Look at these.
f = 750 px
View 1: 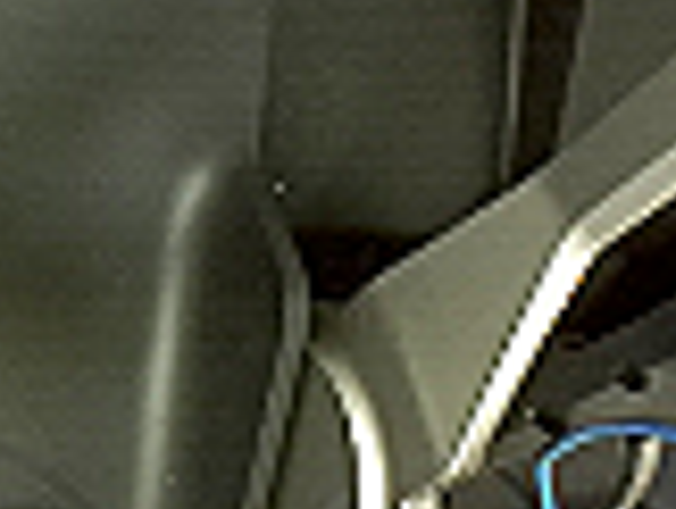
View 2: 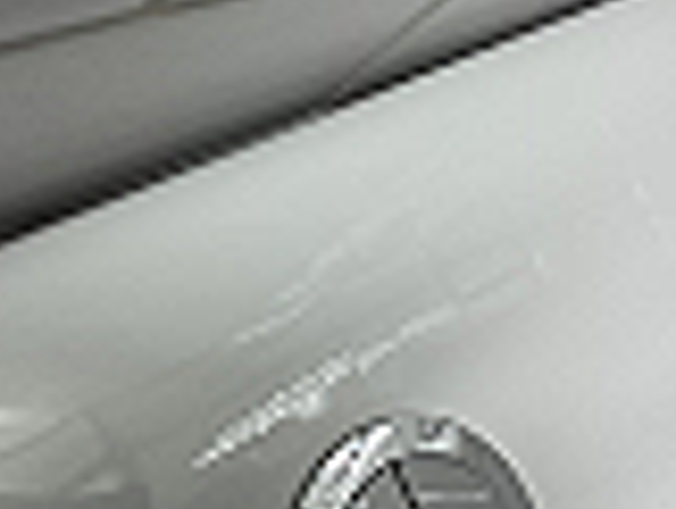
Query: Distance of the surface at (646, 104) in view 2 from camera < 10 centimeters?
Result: No
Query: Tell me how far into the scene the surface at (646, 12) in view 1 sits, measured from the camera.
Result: Approximately 43.9 centimeters
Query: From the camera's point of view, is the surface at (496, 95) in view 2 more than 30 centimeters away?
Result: No
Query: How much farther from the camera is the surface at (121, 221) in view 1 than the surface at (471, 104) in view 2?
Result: 6.5 centimeters
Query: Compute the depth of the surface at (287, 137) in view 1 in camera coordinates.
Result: Approximately 33.9 centimeters
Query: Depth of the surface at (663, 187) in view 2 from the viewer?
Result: Approximately 22.9 centimeters
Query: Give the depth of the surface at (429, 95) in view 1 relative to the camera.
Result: Approximately 38.9 centimeters
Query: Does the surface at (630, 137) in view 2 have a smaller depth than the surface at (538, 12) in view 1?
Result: Yes
